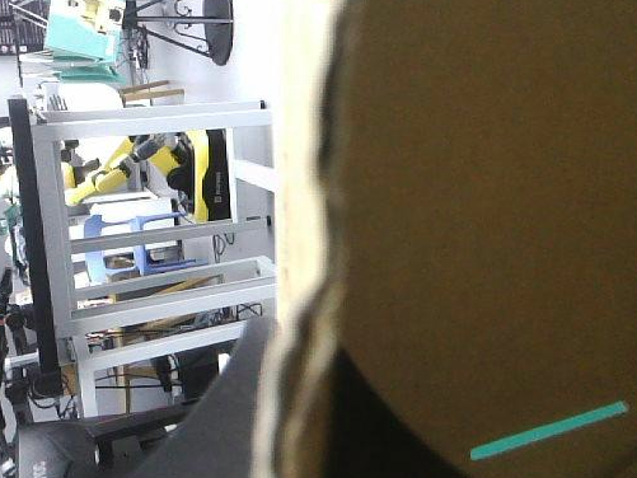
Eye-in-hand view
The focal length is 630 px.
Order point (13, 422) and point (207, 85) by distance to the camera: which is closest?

point (13, 422)

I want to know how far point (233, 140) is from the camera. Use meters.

3.16

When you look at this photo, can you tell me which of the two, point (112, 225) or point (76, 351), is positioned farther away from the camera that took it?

point (112, 225)

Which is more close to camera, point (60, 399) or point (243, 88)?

point (60, 399)

